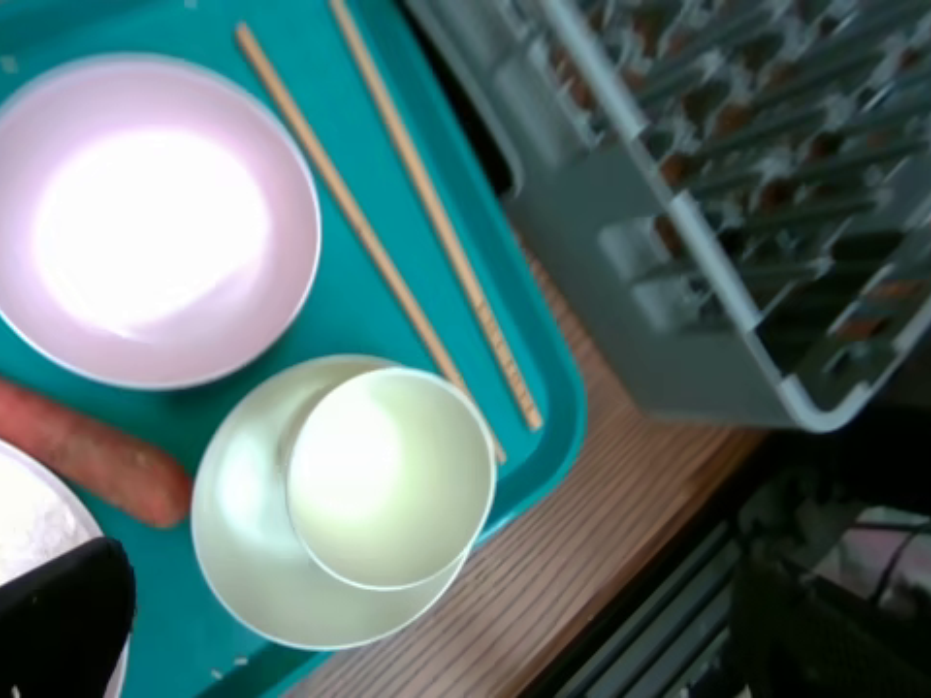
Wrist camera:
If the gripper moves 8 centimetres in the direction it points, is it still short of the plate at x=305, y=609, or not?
Yep.
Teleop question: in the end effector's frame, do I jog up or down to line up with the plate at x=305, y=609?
Move down.
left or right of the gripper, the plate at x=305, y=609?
Left, judging by the image.
